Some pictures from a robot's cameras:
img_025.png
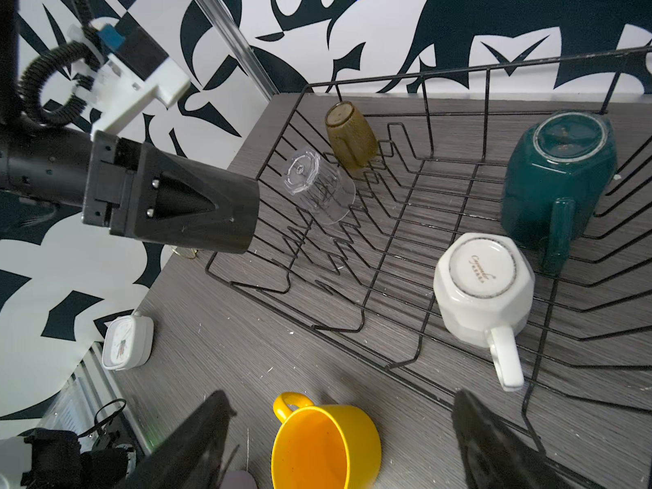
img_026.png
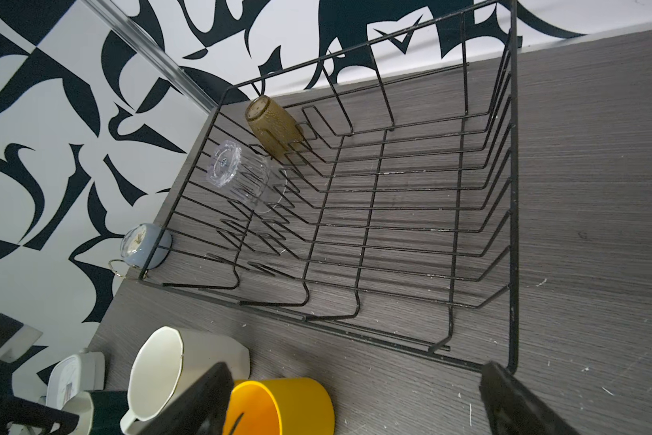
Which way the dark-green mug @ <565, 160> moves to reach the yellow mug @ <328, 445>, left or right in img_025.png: left.
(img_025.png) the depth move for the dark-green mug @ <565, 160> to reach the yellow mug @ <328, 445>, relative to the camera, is farther
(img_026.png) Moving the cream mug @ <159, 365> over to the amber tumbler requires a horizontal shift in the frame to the right.
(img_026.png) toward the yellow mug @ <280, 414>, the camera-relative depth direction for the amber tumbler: closer
